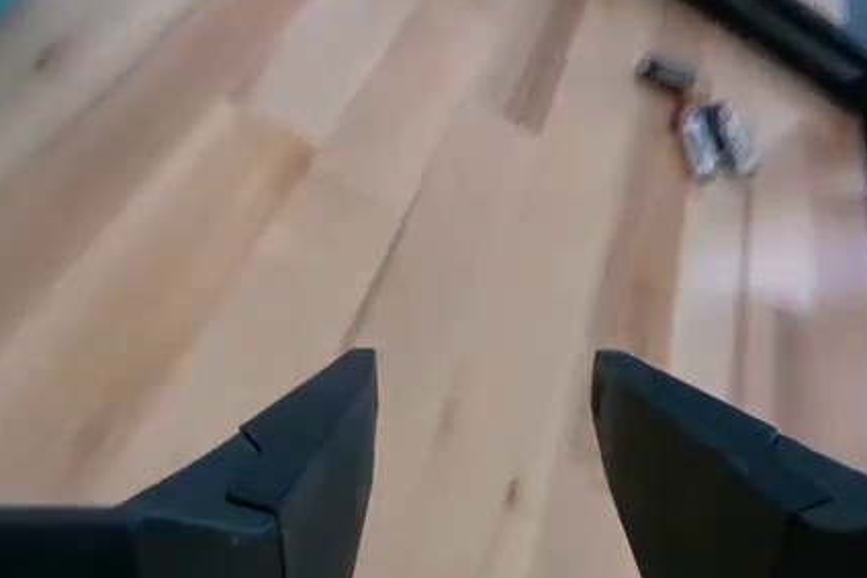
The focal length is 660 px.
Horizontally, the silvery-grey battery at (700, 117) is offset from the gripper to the right.
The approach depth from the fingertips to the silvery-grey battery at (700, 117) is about 29.7 centimeters.
